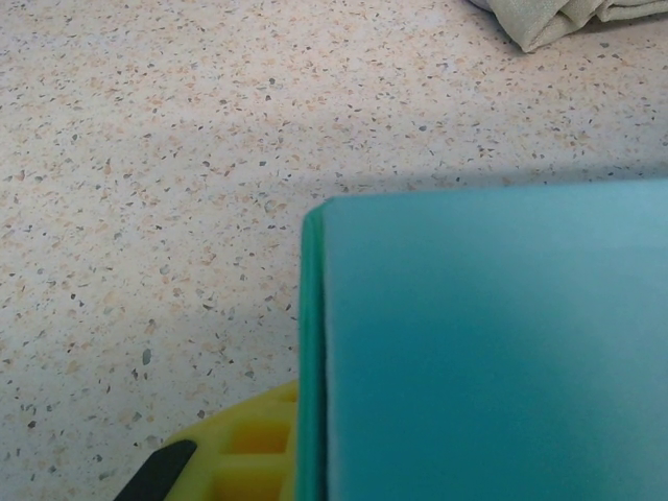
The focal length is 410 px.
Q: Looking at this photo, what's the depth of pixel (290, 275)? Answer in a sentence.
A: The camera's distance to pixel (290, 275) comes out to 15.5 centimeters.
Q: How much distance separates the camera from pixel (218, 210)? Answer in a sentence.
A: Pixel (218, 210) is at a depth of 17.1 centimeters.
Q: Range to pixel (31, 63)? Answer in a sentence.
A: From the viewpoint of this photo, pixel (31, 63) is 22.1 centimeters away.
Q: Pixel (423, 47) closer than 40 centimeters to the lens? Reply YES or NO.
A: YES
